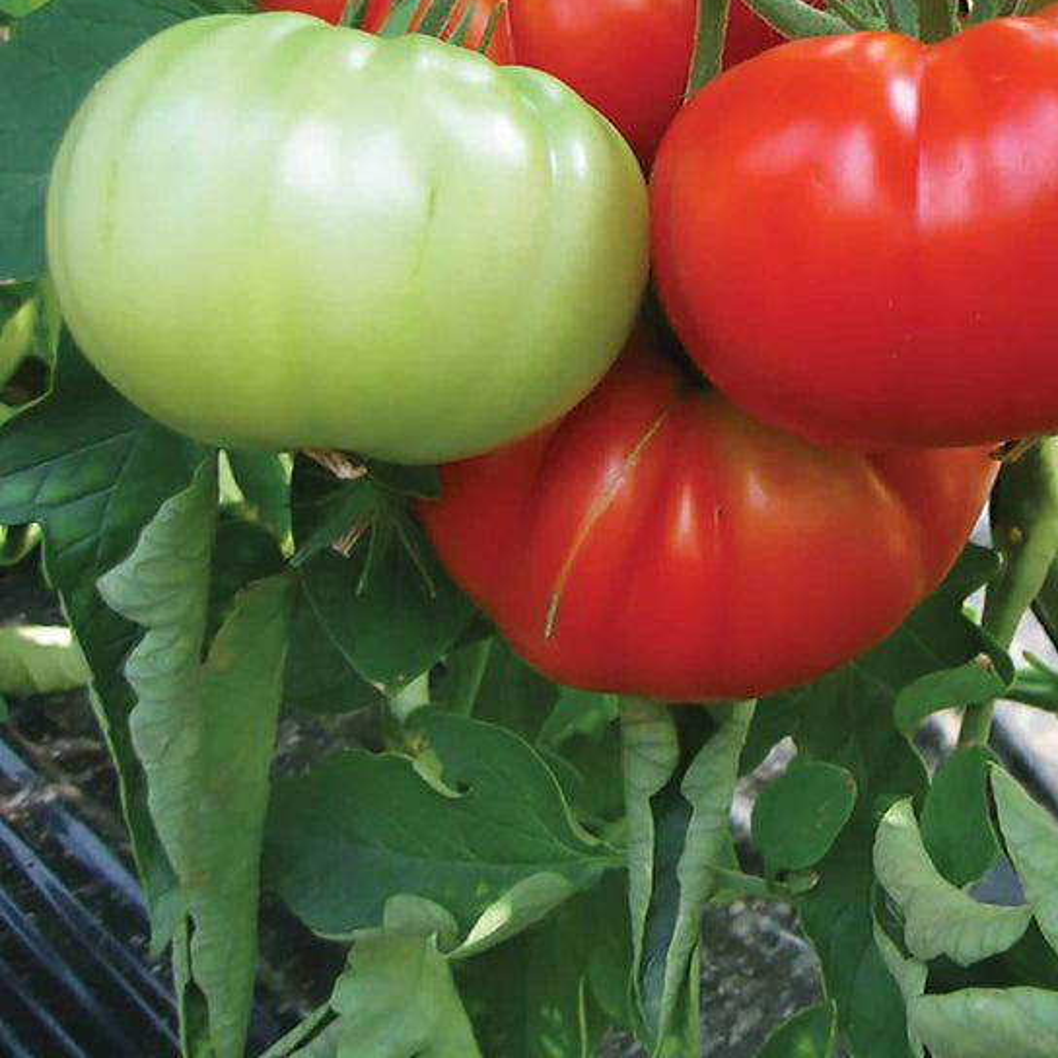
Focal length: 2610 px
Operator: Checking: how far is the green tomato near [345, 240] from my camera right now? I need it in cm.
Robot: Estimated at 38.3 cm.
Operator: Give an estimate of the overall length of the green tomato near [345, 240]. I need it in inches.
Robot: Best guess, 3.5 in.
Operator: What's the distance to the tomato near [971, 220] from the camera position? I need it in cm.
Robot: About 38.2 cm from the camera.
